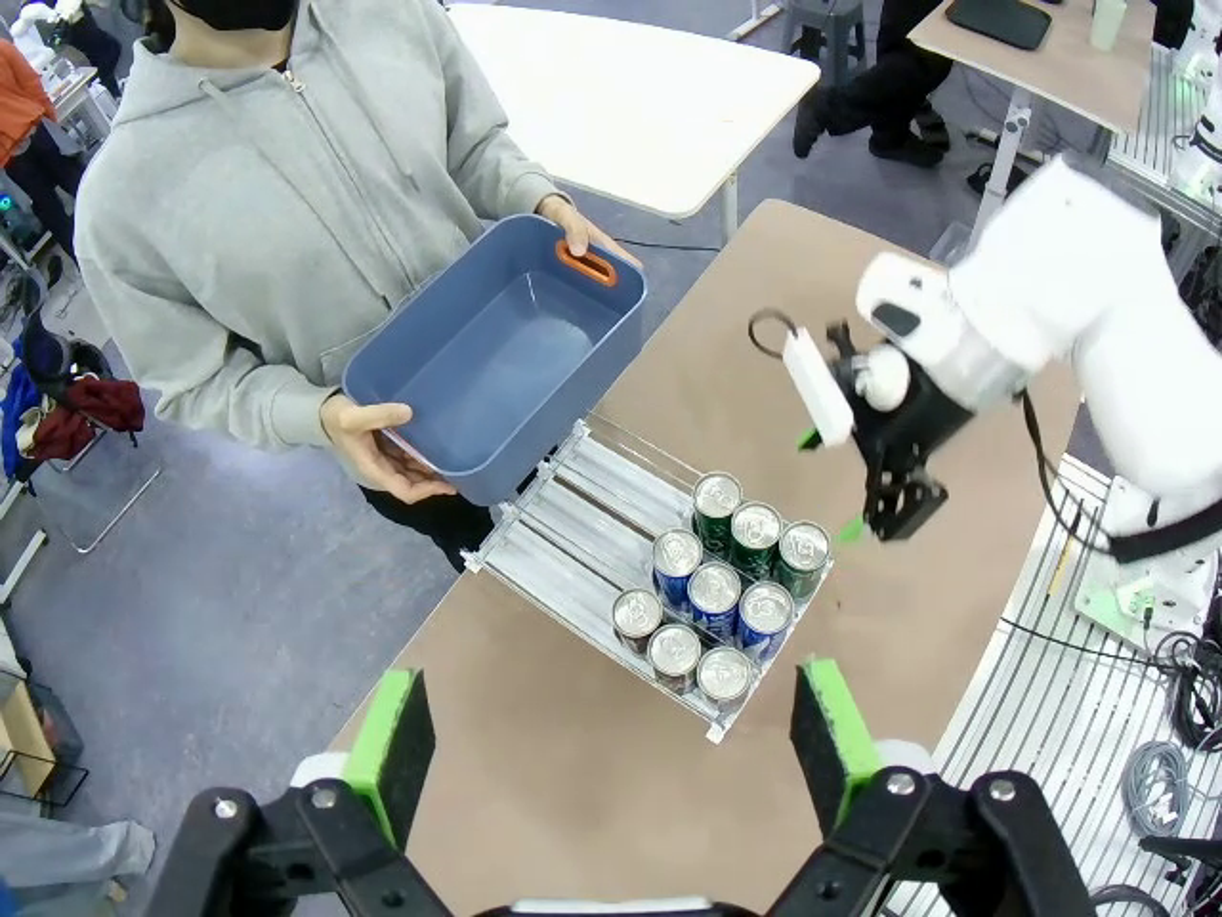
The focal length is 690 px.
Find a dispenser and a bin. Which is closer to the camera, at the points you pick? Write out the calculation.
Dispenser: pixel (573, 507), depth ≈ 86.5 cm
Bin: pixel (489, 365), depth ≈ 74.6 cm
Depths: 74.6 < 86.5
Answer: bin
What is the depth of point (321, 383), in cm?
73.2
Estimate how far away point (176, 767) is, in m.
1.616
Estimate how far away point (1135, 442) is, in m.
0.342
